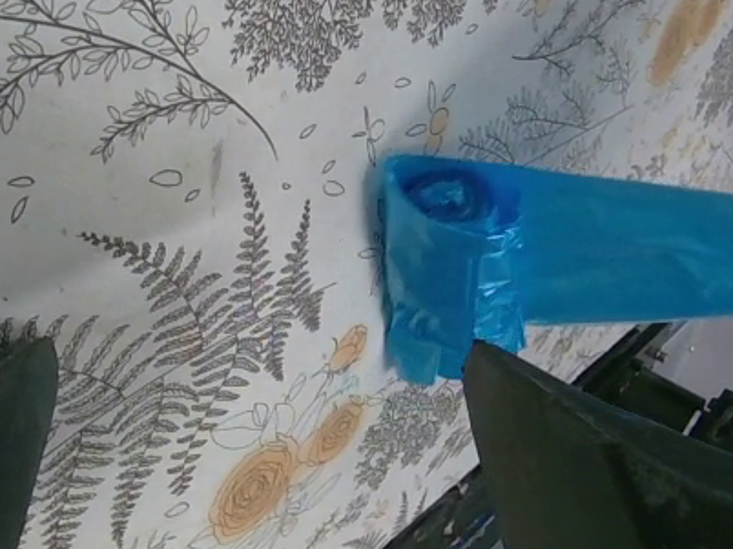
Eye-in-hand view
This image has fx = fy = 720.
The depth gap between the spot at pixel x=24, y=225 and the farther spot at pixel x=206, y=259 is 4.4 centimeters.
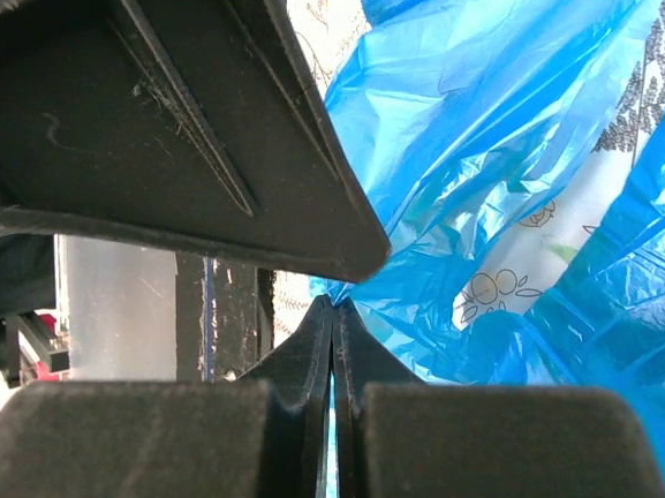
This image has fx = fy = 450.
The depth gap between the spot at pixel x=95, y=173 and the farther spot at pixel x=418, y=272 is 8.2 centimeters.
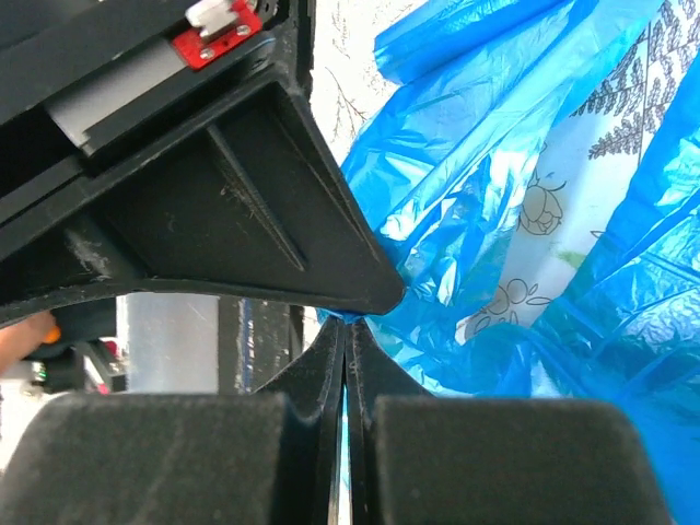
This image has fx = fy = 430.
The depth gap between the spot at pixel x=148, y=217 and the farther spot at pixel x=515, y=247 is 6.0 centimeters.
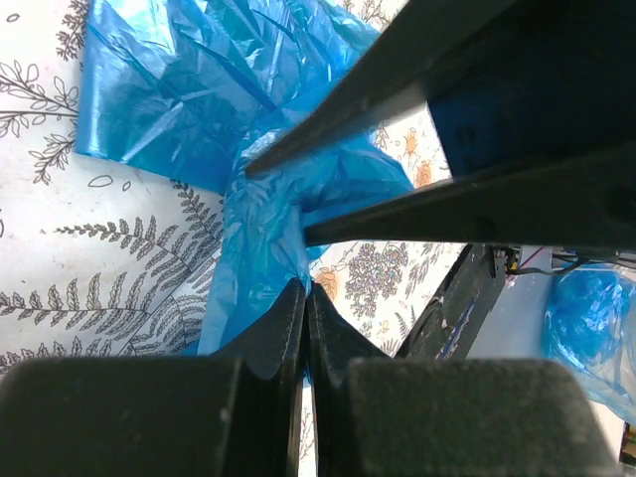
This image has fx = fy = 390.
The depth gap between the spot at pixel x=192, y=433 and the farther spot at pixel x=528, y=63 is 6.5 centimeters.
